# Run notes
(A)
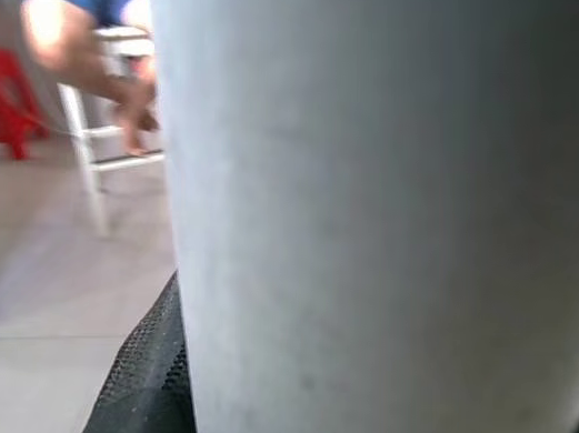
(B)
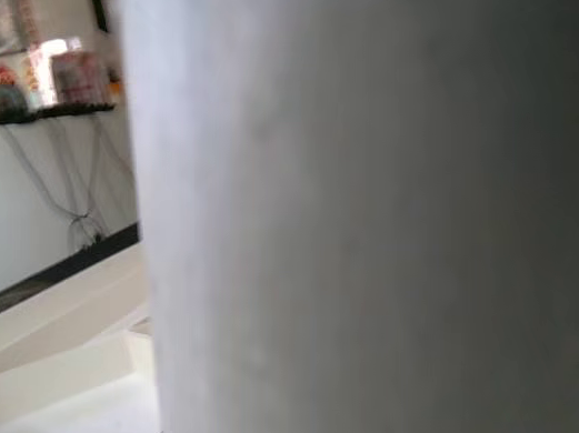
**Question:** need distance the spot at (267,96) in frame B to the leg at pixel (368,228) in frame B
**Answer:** 1.6 cm

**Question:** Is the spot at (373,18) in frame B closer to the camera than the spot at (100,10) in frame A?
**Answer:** Yes

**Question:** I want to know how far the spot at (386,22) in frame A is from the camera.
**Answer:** 3.6 cm

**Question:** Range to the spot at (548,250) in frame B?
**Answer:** 4.4 cm

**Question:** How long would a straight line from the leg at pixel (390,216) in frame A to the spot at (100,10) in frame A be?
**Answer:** 102.4 cm

